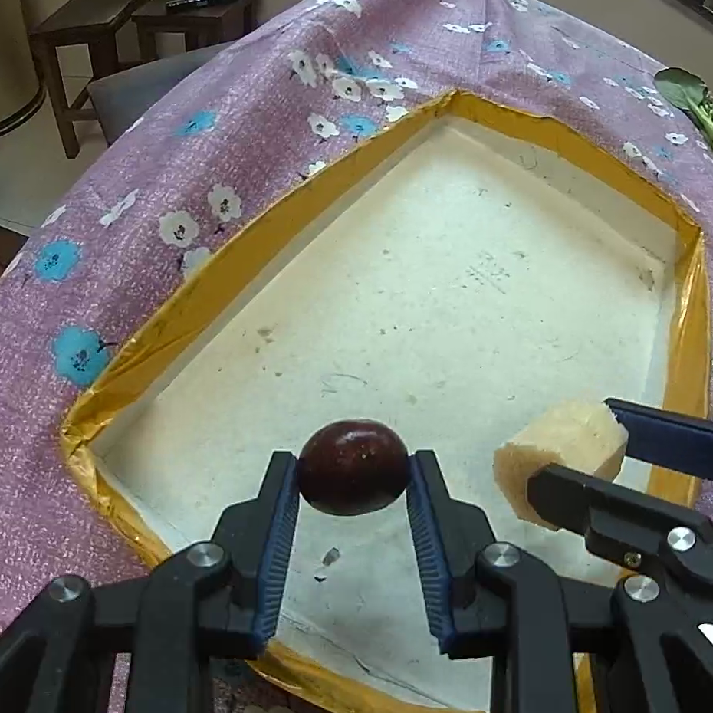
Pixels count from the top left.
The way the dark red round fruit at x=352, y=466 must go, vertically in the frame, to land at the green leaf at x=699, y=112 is up.
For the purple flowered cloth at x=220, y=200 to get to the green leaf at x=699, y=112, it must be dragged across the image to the right.
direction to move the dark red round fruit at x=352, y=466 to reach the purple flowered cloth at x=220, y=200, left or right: left
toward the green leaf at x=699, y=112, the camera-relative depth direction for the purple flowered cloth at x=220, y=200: farther
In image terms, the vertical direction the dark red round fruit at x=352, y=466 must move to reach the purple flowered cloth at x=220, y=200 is up.
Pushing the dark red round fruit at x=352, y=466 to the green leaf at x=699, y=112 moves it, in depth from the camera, farther
